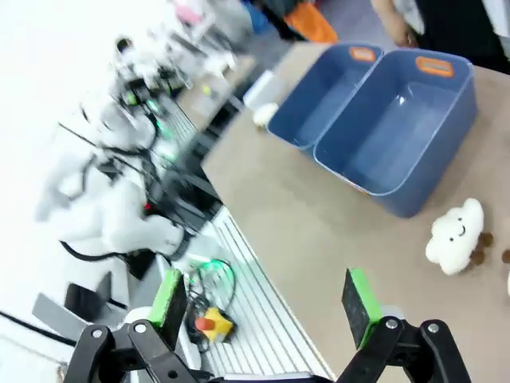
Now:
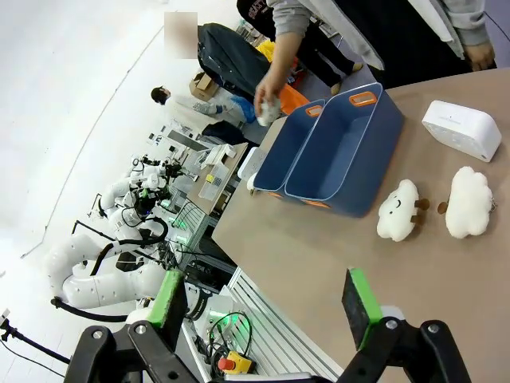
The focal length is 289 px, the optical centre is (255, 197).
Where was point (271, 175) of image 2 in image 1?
[290, 120]
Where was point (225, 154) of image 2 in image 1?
[228, 66]
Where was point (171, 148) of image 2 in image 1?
[167, 47]
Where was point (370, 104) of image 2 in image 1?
[439, 76]
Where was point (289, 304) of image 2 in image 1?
[293, 292]
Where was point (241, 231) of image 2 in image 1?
[241, 174]
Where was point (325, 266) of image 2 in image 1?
[346, 262]
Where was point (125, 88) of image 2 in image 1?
out of view
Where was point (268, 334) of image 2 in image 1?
[254, 296]
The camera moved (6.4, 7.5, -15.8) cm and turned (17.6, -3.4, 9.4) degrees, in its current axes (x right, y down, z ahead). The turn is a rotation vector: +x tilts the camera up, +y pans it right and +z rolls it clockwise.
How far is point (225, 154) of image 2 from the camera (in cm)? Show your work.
Same point in image 1: (228, 66)
Lens distortion: too large to triangulate
Depth ≈ 226.2 cm
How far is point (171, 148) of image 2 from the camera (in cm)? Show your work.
Same point in image 1: (167, 47)
Lens distortion: too large to triangulate
Depth ≈ 419.5 cm
